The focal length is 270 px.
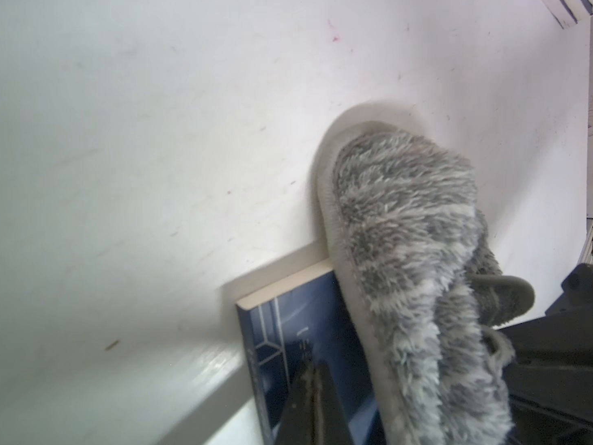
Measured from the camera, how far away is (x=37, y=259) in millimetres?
61

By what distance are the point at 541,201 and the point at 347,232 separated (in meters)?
0.315

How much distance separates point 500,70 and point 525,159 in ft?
0.302

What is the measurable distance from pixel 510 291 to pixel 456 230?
0.228 feet

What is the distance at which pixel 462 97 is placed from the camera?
0.523 feet

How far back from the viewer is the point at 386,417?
8.6cm

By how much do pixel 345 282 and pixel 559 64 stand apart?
384 mm

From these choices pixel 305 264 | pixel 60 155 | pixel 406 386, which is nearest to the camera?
pixel 60 155

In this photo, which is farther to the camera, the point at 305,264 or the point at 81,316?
the point at 305,264

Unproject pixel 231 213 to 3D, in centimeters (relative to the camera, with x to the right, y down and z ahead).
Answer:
(-1.9, -0.3, 8.3)

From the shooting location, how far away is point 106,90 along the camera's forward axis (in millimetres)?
64

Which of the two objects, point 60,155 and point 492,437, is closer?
point 60,155

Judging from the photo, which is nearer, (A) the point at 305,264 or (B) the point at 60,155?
(B) the point at 60,155

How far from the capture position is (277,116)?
8.8 centimetres

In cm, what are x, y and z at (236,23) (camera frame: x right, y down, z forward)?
(-1.7, -5.3, 7.9)

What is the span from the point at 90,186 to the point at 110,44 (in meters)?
0.030

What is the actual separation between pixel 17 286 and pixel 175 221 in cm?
3.2

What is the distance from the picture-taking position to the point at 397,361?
0.083 metres

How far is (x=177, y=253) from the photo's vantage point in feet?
0.251

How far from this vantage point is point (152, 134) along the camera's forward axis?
0.230ft

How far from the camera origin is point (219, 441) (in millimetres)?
90

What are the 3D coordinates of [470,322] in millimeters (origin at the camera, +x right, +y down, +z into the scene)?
(57, 31, 85)

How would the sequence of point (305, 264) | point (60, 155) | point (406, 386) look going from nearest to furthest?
point (60, 155)
point (406, 386)
point (305, 264)
